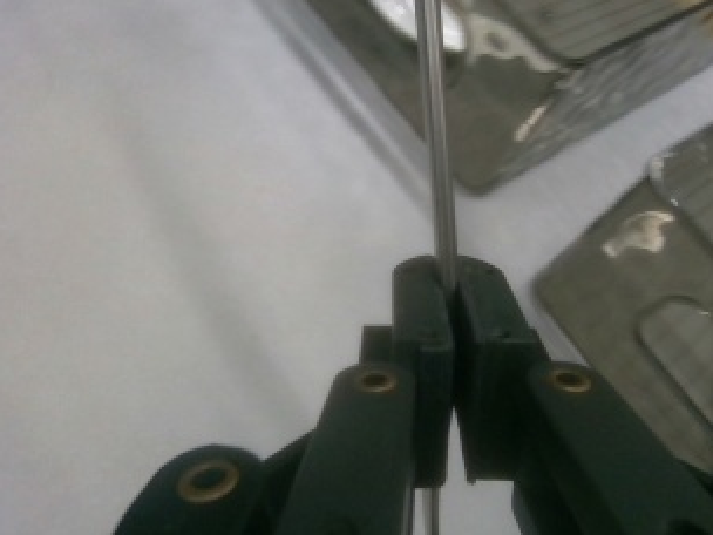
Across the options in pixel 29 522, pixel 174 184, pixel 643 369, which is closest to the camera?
pixel 29 522

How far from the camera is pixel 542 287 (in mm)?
198

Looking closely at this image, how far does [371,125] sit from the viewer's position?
224mm

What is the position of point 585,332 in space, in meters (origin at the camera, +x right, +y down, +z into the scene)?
(0.086, 0.024, 0.186)

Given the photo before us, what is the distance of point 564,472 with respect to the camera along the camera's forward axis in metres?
0.057

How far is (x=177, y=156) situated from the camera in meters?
0.199

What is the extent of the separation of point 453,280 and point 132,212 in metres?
0.135

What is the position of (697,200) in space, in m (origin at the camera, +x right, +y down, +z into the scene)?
(0.174, -0.034, 0.245)

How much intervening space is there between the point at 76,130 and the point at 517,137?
0.163 meters

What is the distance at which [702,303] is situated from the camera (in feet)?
0.454

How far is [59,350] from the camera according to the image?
0.532 feet

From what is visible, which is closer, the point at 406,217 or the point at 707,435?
the point at 707,435

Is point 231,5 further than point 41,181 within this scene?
Yes

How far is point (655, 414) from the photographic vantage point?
0.569 ft

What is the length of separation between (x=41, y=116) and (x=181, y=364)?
10.9 centimetres

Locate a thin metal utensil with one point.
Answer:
(435, 123)

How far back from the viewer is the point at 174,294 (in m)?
0.176

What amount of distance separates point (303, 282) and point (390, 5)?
0.129 meters
